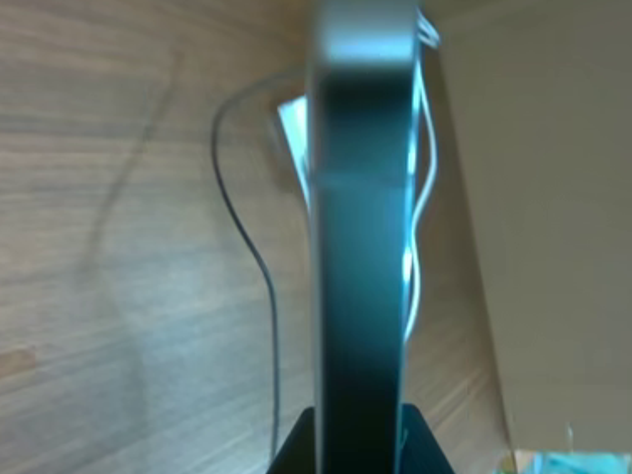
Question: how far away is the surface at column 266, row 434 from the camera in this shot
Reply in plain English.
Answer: Depth: 20.5 in.

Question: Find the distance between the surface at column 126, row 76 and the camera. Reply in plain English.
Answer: About 18.3 in from the camera.

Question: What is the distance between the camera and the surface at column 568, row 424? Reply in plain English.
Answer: Around 35.5 in.

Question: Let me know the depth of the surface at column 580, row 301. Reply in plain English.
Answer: About 33.9 in.

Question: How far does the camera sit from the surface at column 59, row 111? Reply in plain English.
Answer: The camera is 16.4 in from the surface at column 59, row 111.

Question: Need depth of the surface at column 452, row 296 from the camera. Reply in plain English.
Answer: About 34.4 in.

